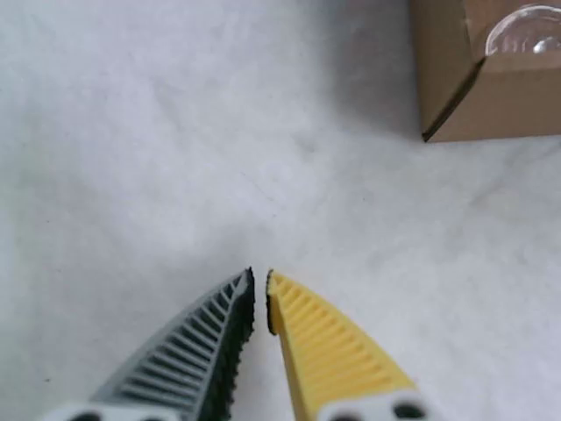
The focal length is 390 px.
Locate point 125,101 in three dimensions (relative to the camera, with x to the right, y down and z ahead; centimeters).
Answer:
(-7.7, -5.5, 19.8)

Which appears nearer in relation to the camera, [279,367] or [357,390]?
[357,390]

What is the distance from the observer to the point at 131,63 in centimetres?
20.1

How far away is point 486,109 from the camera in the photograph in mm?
147

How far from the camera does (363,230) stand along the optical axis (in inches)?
6.88

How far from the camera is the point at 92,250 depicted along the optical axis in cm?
18.5

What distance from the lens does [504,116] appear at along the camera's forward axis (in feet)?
0.501

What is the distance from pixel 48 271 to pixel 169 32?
131 millimetres

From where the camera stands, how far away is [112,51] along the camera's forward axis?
0.669ft

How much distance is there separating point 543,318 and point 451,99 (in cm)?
9.6

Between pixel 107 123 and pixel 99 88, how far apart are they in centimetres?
2.0

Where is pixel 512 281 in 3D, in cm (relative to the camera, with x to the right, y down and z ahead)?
(9.6, 2.9, 16.5)

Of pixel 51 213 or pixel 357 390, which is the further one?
pixel 51 213

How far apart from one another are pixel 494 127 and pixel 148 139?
155mm

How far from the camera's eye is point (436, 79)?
15.9 centimetres

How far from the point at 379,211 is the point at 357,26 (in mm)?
92

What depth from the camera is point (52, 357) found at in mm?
178

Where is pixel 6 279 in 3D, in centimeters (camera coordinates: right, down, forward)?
(-12.9, 3.2, 18.6)

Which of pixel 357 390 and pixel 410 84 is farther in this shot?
pixel 410 84

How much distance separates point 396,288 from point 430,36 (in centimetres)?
10.7

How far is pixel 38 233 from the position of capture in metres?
0.188
